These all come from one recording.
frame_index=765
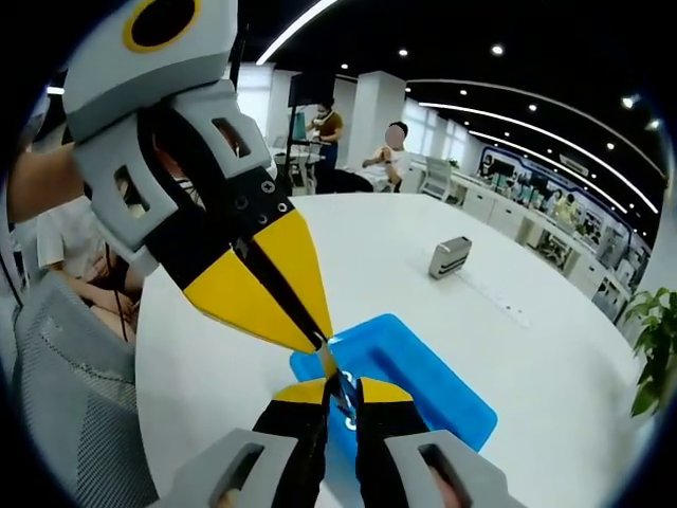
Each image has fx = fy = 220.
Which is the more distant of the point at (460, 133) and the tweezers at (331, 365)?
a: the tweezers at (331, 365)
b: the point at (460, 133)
b
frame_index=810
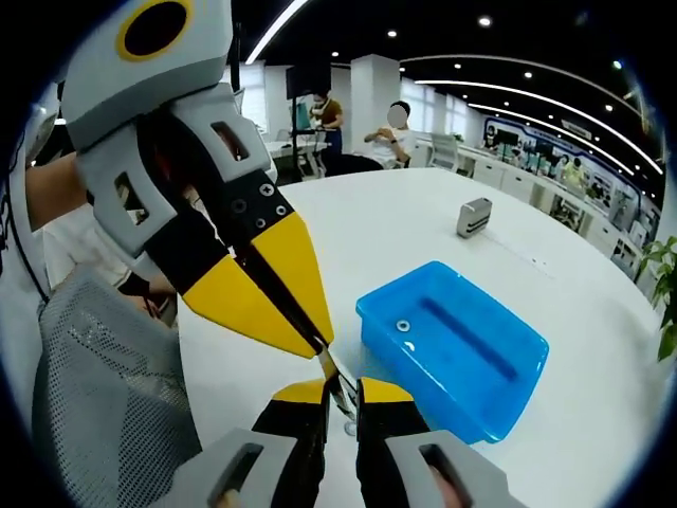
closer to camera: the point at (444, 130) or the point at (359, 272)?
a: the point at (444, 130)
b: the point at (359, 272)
b
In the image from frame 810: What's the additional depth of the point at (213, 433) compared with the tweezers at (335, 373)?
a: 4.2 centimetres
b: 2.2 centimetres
a
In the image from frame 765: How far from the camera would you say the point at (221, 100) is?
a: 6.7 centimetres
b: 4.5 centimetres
a
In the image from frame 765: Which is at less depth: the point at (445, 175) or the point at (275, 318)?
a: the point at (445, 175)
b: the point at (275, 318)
b
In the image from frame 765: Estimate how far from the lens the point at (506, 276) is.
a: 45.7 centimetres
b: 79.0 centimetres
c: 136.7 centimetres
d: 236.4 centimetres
a
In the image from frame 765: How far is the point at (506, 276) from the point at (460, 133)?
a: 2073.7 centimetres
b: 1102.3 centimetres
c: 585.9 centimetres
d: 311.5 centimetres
c
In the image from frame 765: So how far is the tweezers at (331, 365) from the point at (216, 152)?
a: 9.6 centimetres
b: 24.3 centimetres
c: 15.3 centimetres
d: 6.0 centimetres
a
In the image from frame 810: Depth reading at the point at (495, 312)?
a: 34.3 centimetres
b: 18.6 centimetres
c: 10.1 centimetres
b
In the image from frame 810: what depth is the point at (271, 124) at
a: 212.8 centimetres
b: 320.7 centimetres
b
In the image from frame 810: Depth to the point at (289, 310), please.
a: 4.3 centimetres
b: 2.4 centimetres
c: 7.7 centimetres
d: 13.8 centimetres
c
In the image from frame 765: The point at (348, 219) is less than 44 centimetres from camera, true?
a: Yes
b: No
b
